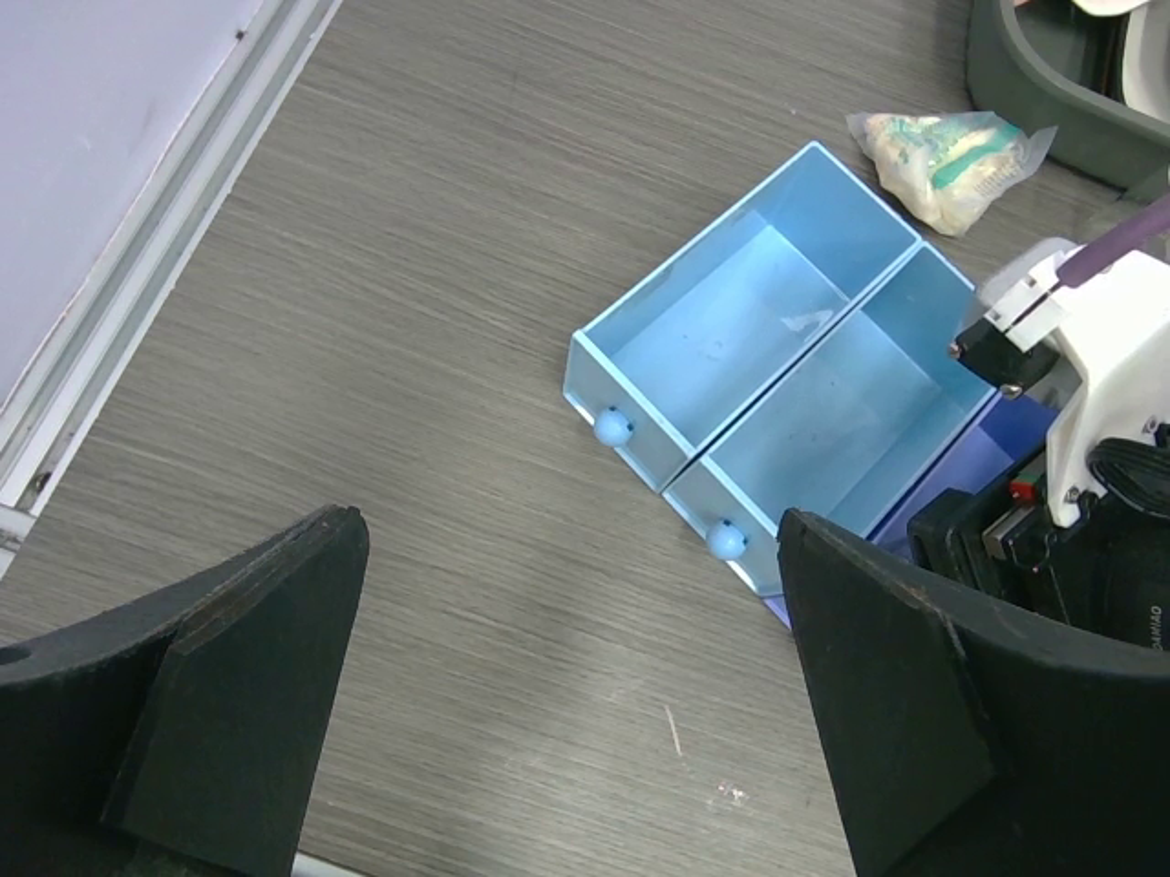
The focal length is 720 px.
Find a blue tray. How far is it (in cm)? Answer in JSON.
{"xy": [677, 360], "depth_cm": 39.1}
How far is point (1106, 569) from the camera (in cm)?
21.3
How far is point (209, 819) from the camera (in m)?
0.088
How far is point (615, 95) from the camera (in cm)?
43.5
